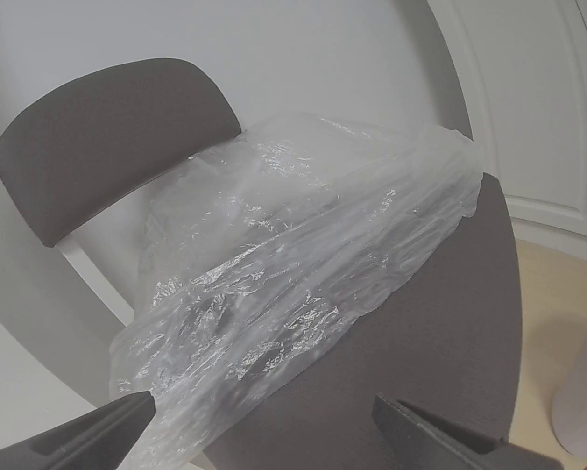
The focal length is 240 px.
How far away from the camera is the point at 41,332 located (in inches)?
7.21

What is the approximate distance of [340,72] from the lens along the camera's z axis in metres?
0.628

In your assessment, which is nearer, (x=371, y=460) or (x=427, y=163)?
(x=371, y=460)

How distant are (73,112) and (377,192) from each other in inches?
15.12

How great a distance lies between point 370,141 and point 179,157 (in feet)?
0.902

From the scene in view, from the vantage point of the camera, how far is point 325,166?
0.703 feet

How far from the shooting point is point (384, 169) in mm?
202

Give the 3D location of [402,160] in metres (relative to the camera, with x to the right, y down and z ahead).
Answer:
(0.099, -0.069, 0.212)

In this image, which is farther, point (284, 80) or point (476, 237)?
point (284, 80)

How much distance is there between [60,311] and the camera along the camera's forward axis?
24.4 centimetres

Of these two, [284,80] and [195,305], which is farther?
[284,80]

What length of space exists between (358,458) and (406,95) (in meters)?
0.985

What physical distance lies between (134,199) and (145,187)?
0.111 ft

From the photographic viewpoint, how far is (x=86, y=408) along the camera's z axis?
0.593 ft

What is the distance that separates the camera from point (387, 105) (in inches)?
28.83

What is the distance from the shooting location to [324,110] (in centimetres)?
62.1

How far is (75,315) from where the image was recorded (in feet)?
0.900

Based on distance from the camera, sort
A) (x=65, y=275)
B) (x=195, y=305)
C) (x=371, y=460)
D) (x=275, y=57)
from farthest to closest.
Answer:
(x=275, y=57), (x=65, y=275), (x=195, y=305), (x=371, y=460)

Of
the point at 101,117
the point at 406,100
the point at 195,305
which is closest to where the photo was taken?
the point at 195,305

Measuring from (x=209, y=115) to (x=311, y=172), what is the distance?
28.4cm

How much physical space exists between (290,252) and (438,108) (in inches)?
42.91

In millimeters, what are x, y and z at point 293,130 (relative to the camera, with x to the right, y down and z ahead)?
(1, -108, 245)

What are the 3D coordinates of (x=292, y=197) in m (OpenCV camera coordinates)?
(-0.001, -0.030, 0.191)
